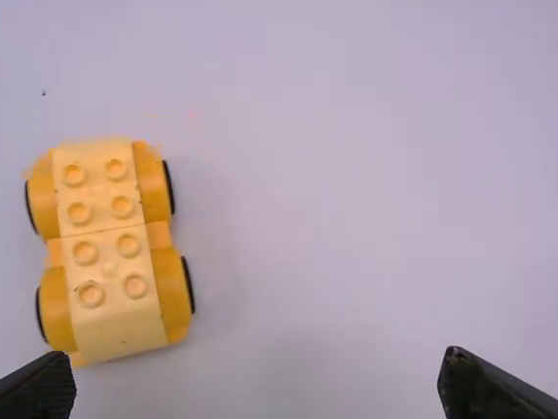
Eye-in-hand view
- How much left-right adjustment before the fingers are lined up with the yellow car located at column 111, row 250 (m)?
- Left: 0.054 meters
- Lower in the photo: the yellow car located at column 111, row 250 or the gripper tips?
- The gripper tips
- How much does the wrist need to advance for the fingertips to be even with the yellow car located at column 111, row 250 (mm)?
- ~56 millimeters
